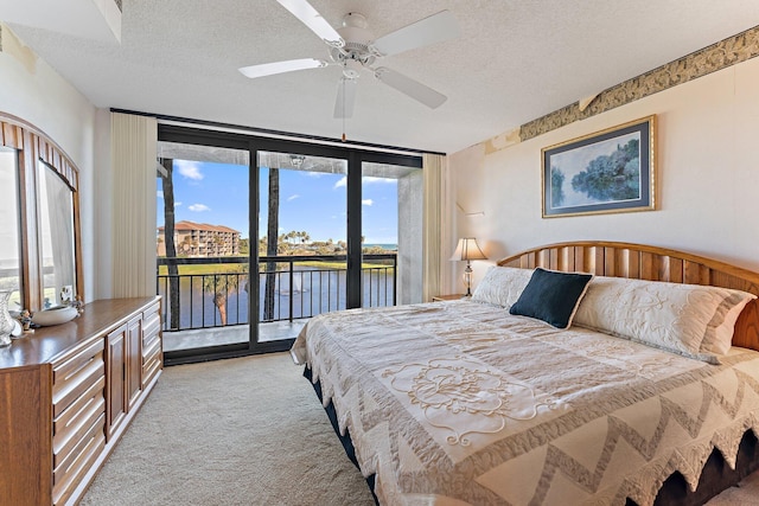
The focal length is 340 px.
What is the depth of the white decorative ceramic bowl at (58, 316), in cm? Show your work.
Opposite edges: (31, 320), (78, 311)
Real size ≈ 27.9 cm
Apparent size = sqrt((78 - 31)^2 + (320 - 311)^2) = 48 px
Distance from the camera = focal length * real size / apparent size = 340 * 27.9 / 48 = 197.6 cm
